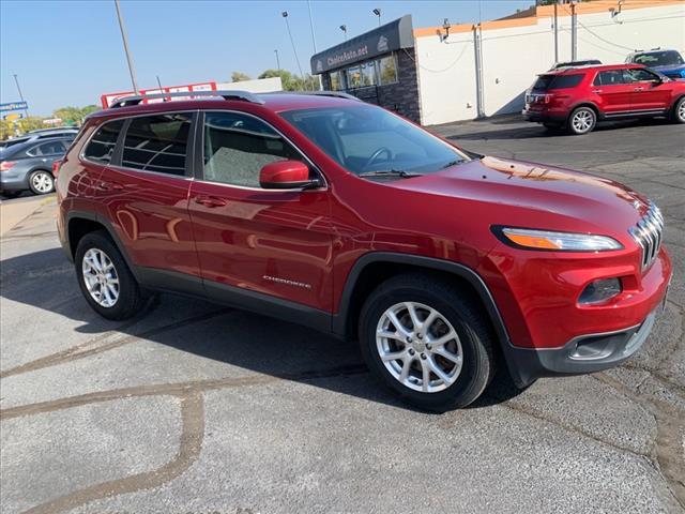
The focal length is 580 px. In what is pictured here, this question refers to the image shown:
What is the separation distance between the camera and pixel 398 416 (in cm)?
322

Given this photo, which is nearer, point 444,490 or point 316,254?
point 444,490

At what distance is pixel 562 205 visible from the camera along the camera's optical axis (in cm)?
288

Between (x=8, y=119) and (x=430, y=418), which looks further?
(x=8, y=119)

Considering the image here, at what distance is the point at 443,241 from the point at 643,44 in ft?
95.9

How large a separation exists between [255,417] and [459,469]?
4.01 ft

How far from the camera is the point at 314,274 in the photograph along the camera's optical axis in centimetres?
340

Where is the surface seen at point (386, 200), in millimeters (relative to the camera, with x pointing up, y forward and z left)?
(299, 3072, -236)

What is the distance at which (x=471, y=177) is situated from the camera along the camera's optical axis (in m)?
3.36

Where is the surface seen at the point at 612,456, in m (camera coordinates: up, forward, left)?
(-0.94, 2.71, -1.27)

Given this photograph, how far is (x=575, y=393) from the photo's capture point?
327 centimetres

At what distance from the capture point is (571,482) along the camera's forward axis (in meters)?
2.57

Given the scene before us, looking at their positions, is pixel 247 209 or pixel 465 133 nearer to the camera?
pixel 247 209

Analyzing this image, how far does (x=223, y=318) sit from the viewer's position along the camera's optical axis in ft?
16.1

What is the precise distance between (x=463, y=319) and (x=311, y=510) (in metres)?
1.15

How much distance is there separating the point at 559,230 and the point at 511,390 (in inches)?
43.8

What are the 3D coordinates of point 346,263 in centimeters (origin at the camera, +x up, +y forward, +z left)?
(-4, 321, -2)

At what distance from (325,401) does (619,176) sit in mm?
7894

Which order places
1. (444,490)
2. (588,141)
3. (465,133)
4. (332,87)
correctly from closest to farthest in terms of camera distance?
1. (444,490)
2. (588,141)
3. (465,133)
4. (332,87)

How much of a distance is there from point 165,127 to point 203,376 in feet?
6.04

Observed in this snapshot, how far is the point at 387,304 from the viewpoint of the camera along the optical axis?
3133mm

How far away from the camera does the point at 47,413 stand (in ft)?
12.0

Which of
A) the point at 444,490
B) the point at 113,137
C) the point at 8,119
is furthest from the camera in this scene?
the point at 8,119
